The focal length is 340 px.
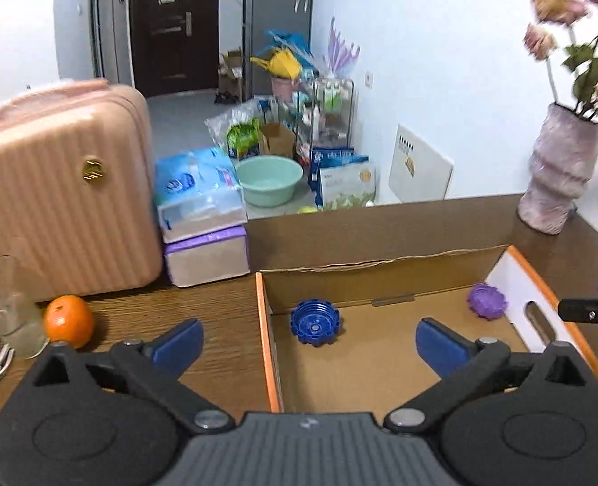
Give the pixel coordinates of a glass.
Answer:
(12, 317)

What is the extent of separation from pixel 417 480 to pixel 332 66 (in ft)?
7.856

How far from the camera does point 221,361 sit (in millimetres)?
328

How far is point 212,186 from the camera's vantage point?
0.360 metres

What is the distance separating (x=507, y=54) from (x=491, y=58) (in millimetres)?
72

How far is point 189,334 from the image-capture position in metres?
0.126

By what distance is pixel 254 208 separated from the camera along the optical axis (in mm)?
1878

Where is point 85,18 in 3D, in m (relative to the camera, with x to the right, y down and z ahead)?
(-1.912, -1.953, 1.988)

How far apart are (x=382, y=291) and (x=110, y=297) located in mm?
346

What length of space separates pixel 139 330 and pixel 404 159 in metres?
1.323

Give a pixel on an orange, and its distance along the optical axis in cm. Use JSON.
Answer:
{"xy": [68, 321], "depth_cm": 29.5}

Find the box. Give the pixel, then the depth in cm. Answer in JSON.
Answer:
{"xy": [265, 334], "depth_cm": 27.3}

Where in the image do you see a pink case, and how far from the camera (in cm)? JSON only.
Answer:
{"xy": [52, 191], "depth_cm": 27.0}

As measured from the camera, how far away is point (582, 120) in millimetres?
379

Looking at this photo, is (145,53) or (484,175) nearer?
(484,175)

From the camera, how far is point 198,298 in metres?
0.393

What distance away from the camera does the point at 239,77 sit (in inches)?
121.54

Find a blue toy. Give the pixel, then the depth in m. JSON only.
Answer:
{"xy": [316, 322], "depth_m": 0.349}

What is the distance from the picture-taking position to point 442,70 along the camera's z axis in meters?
1.045

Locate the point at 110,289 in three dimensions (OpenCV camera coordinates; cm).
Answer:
(-23.5, 5.8, 36.6)

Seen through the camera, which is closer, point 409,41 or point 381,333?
point 381,333

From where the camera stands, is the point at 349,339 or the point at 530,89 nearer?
the point at 349,339
